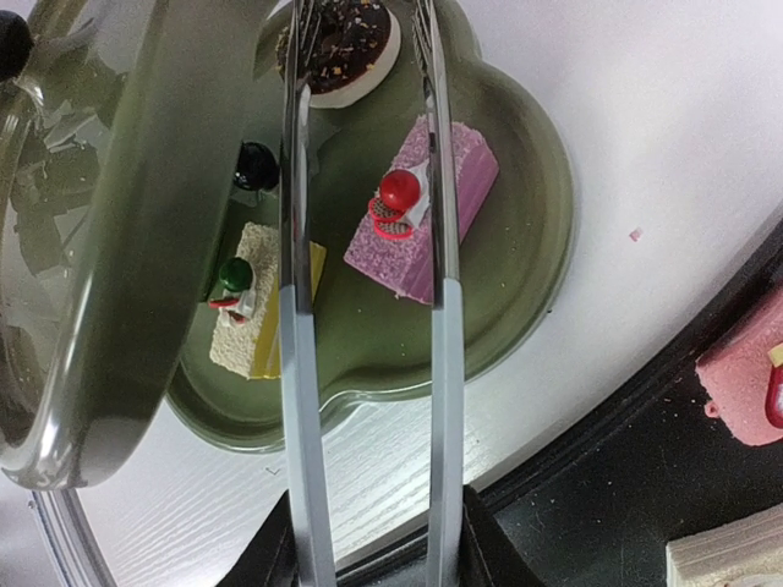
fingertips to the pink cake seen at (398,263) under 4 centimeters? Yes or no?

no

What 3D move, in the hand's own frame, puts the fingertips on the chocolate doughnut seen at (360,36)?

0.8 centimeters left, 12.1 centimeters up and 15.1 centimeters forward

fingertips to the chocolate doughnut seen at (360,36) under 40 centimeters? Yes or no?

yes

